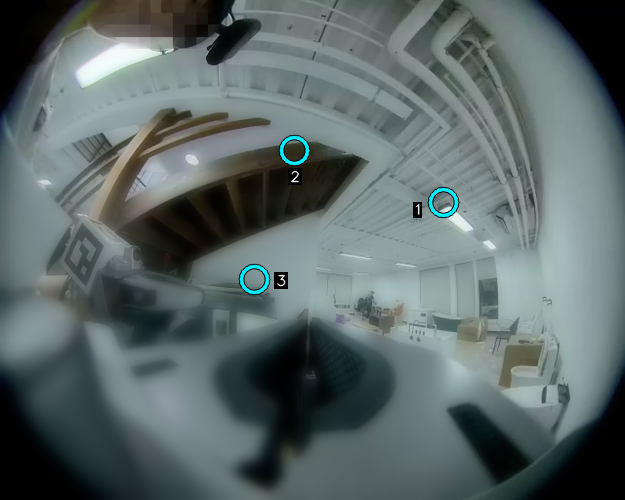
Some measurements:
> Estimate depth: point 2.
About 1.01 meters
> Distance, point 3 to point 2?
About 1.62 meters
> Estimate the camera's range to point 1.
About 1.80 meters
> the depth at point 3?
About 1.90 meters
